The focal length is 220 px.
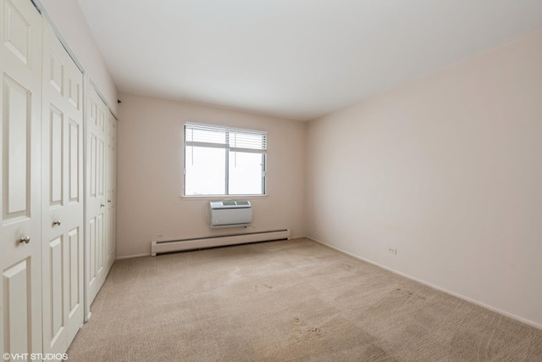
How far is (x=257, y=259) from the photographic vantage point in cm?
363

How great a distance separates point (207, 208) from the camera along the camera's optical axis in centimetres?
418

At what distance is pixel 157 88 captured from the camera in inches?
134

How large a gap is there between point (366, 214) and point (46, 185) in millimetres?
3782

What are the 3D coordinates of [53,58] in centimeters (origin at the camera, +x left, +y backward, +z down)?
(139, -143, -78)

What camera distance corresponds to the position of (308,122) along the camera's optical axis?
5.11 meters

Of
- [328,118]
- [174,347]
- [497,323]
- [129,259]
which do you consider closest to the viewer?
[174,347]

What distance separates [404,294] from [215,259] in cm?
263

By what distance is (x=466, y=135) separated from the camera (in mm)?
2496

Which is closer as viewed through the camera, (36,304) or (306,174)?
(36,304)

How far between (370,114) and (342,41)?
1673 millimetres

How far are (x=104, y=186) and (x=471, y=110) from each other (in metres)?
4.32

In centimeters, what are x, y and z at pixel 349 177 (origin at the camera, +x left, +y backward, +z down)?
(-141, -403, -6)

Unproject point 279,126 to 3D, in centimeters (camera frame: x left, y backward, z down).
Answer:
(-19, -488, -118)

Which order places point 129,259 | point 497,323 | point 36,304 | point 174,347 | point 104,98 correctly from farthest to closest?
point 129,259
point 104,98
point 497,323
point 174,347
point 36,304

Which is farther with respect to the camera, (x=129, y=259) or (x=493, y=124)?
(x=129, y=259)

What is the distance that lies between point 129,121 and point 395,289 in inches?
177

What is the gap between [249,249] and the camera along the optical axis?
13.6 feet

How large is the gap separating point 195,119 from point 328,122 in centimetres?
257

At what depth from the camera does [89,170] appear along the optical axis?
210cm

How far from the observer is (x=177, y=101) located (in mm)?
3941

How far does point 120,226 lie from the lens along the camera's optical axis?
3.57m

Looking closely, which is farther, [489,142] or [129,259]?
[129,259]
